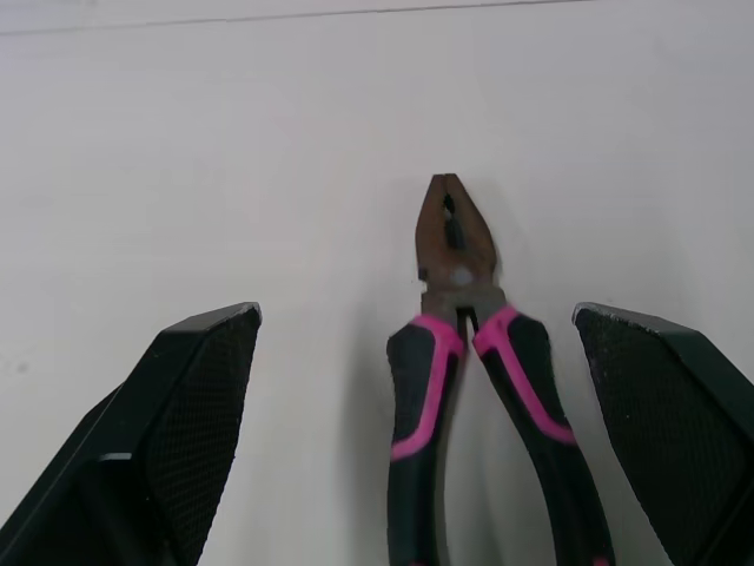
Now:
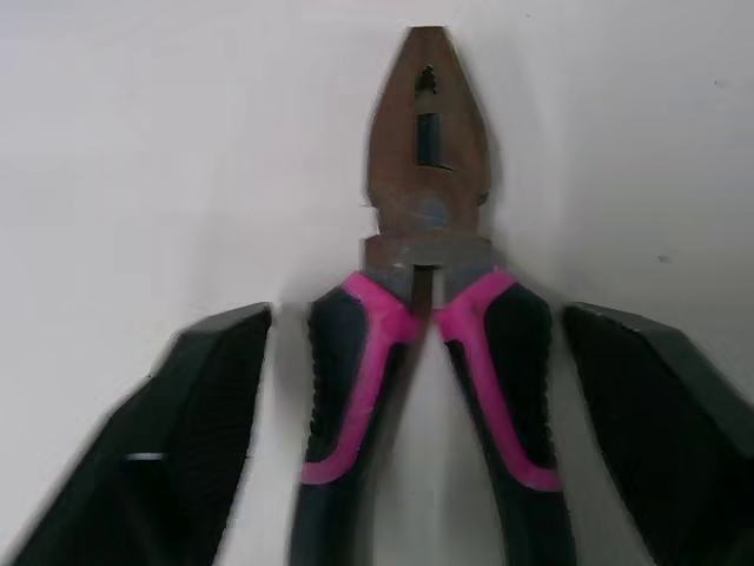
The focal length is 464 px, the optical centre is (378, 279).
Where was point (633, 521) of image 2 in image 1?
on the gripper
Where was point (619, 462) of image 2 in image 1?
on the gripper
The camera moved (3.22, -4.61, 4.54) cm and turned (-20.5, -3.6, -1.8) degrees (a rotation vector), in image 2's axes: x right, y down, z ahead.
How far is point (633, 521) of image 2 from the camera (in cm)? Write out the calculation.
In image 1: it moves with the camera, so can't triangulate
Depth by eye ≈ 7.5 cm
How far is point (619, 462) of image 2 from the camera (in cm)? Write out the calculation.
In image 1: it moves with the camera, so can't triangulate
Depth by eye ≈ 7.8 cm
